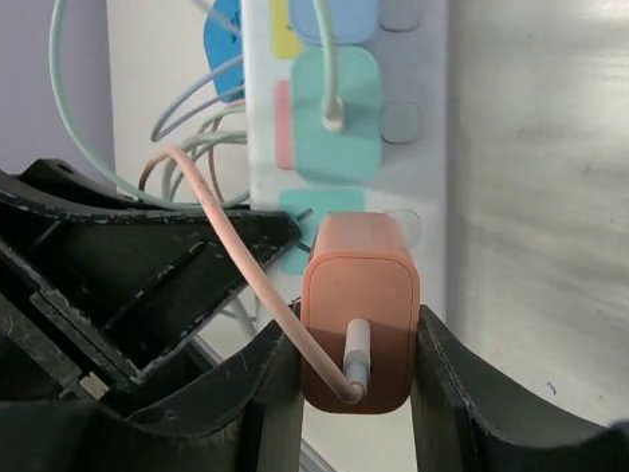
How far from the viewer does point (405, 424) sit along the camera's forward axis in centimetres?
26.4

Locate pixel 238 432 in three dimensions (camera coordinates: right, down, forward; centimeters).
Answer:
(-1.0, 2.6, 7.0)

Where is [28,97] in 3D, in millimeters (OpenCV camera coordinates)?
(-332, -162, 650)

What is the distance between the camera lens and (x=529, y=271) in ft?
0.639

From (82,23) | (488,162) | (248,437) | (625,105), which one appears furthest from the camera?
(82,23)

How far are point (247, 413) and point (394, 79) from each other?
15.6cm

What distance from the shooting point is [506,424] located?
64mm

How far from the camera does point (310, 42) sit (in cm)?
18.3

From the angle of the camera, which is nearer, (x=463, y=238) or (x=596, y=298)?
(x=596, y=298)

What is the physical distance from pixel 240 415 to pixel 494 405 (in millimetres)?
37

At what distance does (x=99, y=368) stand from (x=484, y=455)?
172 mm

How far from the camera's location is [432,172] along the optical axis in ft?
0.688

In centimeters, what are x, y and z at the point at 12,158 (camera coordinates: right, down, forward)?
(-35.6, -9.1, 65.8)

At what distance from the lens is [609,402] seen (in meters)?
0.173

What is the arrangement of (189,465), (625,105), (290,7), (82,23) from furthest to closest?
1. (82,23)
2. (290,7)
3. (625,105)
4. (189,465)

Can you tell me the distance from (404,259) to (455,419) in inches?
2.01

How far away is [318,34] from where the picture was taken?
0.584ft

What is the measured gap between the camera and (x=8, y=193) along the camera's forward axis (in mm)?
190

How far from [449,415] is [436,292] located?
0.144m

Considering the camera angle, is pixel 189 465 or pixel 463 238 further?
pixel 463 238

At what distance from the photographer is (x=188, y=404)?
0.079 metres

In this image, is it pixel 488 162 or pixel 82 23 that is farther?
pixel 82 23
